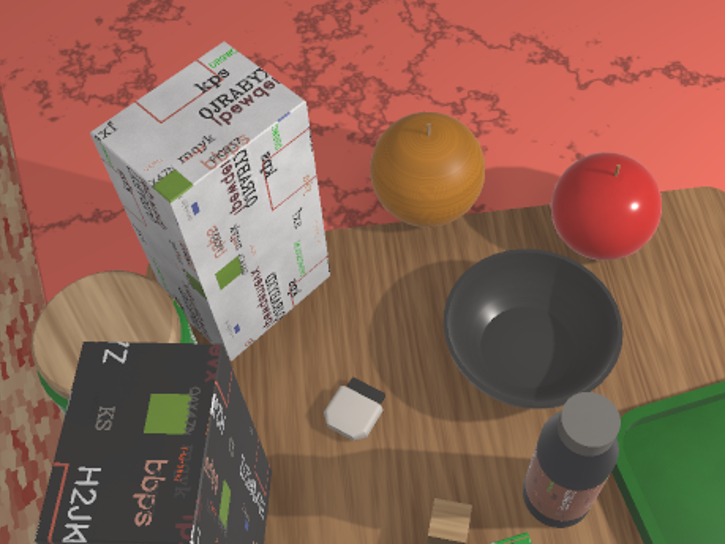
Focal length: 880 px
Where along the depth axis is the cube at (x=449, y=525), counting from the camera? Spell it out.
Fifty-one centimetres
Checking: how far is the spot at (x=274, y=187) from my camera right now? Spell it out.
Fifty-one centimetres
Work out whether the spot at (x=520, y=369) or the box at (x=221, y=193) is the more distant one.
The spot at (x=520, y=369)
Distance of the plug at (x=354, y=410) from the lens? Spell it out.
Fifty-seven centimetres
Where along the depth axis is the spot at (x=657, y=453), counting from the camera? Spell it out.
Fifty-five centimetres
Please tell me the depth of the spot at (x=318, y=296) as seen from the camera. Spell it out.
Sixty-three centimetres
